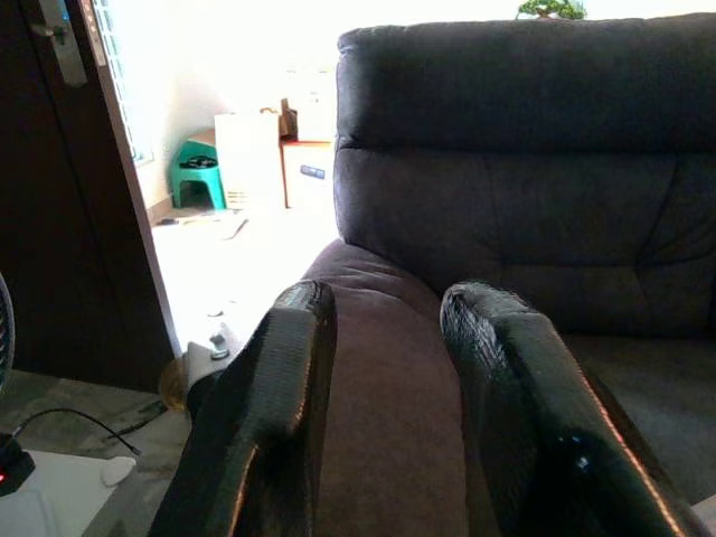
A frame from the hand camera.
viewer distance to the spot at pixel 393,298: 684 mm.
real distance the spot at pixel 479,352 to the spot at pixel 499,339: 11 mm.
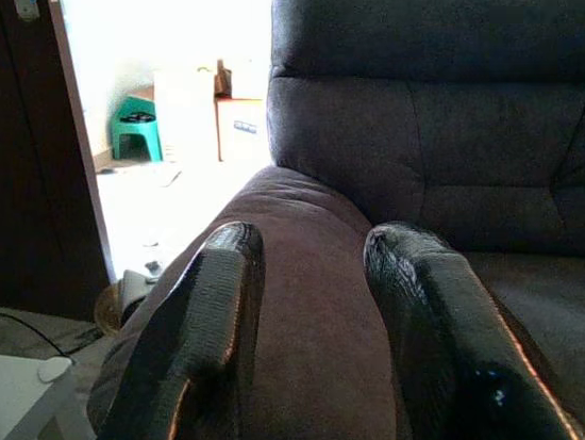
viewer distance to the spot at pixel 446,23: 740 mm.
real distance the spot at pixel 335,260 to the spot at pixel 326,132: 321 mm.
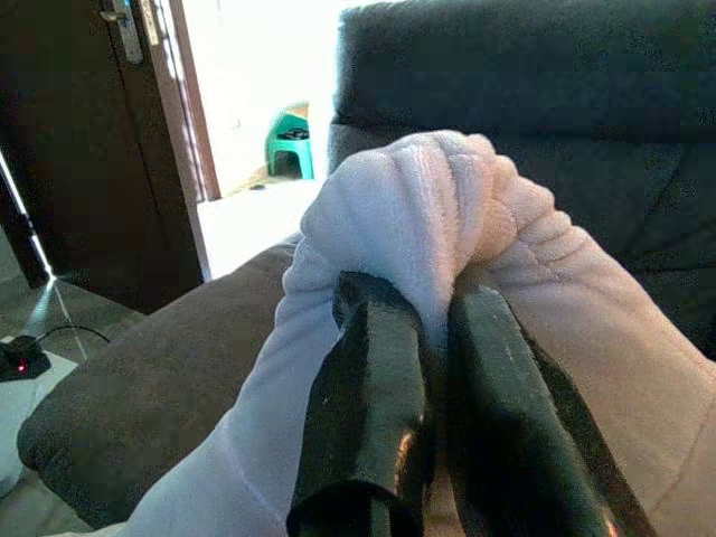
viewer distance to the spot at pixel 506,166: 105 mm.
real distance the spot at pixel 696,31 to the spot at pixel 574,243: 657 mm.
